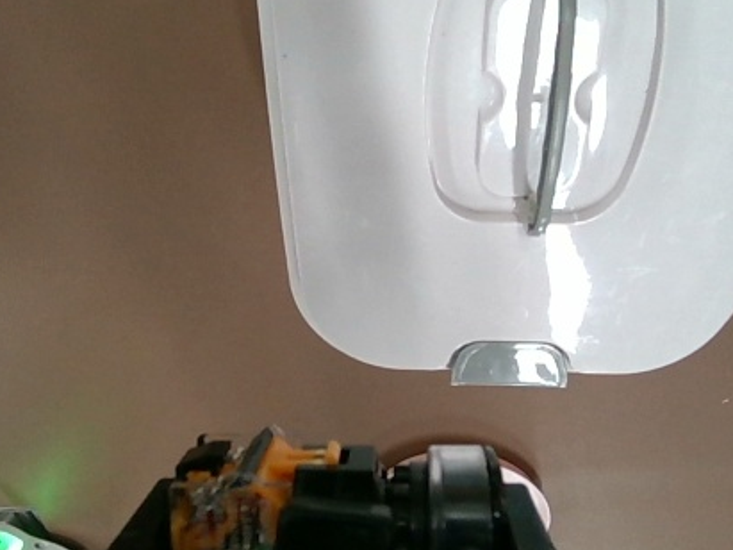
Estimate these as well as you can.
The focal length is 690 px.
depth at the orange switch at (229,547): 0.133 m
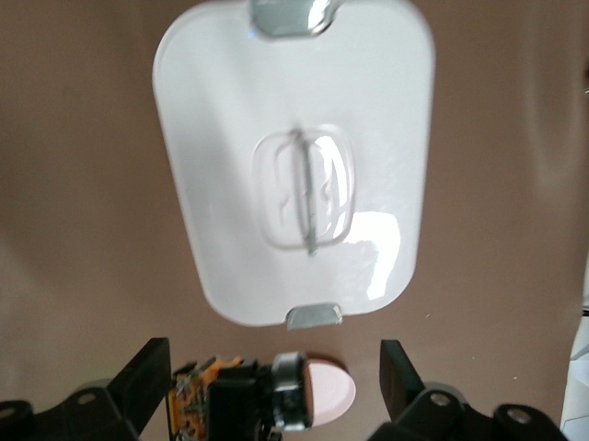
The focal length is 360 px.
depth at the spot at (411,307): 0.626 m
